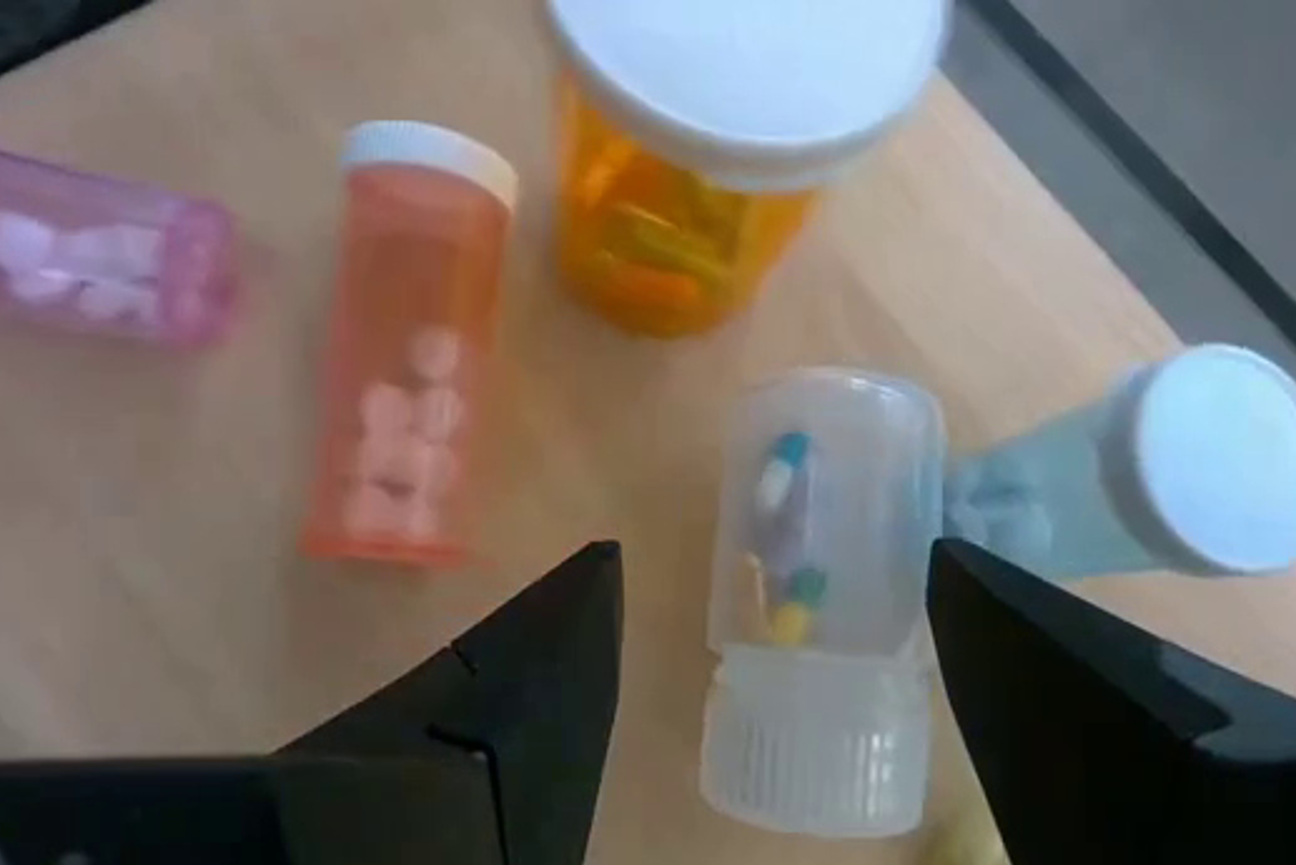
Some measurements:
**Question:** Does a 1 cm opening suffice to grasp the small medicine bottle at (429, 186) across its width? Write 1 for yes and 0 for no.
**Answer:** 0

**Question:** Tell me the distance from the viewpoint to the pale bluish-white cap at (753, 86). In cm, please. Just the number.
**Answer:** 8.2

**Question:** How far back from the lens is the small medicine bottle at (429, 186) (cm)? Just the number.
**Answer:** 11.8

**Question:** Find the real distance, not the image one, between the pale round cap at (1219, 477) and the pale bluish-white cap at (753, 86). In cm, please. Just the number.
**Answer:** 6.6

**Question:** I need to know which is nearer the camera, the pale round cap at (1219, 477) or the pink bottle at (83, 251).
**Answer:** pale round cap

